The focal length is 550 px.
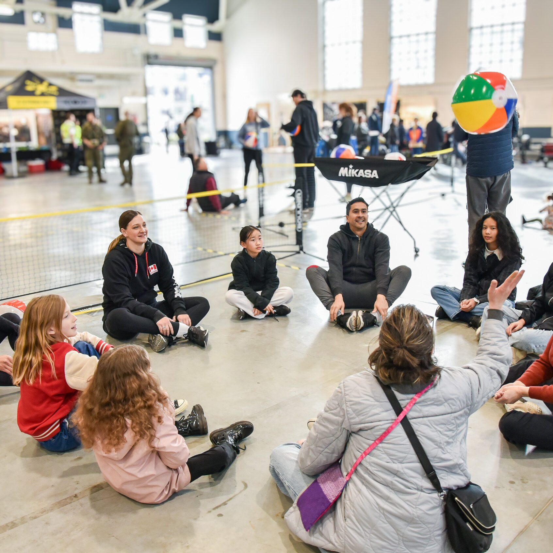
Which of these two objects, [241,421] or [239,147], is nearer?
[241,421]

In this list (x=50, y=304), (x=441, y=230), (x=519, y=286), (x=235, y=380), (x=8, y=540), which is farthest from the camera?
(x=441, y=230)

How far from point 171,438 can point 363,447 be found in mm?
906

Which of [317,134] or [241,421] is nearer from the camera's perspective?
[241,421]

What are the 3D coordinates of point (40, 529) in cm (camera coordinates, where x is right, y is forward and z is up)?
(-105, 244, -113)

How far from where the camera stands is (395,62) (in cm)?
2506

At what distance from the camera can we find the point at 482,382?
6.93 feet

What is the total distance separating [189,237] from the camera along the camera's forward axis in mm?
8492

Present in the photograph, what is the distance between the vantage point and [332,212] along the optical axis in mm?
10461

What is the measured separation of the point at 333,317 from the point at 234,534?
8.16 ft

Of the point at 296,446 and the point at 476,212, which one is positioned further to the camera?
the point at 476,212

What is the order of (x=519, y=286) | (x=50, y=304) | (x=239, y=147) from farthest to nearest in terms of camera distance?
(x=239, y=147) → (x=519, y=286) → (x=50, y=304)

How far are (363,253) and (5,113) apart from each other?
71.1 feet

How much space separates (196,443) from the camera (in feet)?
10.1

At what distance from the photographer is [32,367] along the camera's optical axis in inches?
110

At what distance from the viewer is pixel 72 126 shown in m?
18.5

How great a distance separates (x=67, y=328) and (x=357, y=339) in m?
2.37

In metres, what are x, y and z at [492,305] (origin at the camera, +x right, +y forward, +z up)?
(0.93, 2.35, -0.12)

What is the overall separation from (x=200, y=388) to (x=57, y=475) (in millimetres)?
1094

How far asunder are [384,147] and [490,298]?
17.8 meters

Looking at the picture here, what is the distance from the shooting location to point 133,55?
27.0m

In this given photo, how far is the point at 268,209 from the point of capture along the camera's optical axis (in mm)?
10914

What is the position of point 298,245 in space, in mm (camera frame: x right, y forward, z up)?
(300, 7363, 415)
